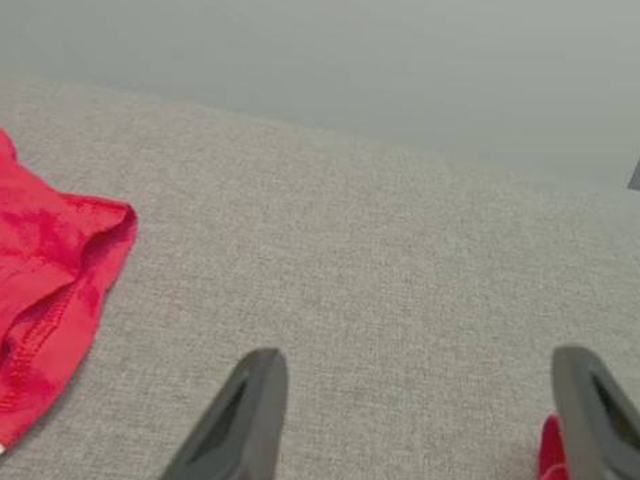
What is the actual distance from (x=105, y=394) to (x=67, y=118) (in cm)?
22.1

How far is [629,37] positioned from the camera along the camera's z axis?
2.088ft

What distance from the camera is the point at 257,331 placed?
24.6 centimetres

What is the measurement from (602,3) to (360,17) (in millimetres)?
233

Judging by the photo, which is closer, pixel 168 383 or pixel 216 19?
pixel 168 383

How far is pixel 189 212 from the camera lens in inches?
12.40

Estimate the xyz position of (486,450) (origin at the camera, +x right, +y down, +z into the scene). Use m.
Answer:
(0.053, 0.068, 0.209)

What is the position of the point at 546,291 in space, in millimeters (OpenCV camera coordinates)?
(99, 23, 287)

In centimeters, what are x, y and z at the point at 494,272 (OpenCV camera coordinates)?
(7.8, 1.5, 29.7)

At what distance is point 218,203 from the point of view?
32.5cm

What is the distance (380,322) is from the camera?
0.257 m

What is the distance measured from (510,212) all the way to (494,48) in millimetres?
361

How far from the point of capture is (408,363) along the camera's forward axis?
240 millimetres

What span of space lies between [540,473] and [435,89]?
0.543 m

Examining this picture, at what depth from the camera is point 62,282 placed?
0.812 ft

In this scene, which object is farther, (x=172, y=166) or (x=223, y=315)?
(x=172, y=166)

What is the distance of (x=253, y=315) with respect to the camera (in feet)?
0.835

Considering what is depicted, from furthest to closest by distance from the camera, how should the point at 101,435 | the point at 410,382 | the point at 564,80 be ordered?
the point at 564,80 → the point at 410,382 → the point at 101,435

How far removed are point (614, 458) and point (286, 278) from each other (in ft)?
0.679

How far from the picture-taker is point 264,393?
0.095 meters

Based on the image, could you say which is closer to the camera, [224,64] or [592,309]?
[592,309]

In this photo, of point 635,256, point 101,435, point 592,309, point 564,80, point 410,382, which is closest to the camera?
point 101,435

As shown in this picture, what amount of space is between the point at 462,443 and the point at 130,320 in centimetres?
12.1
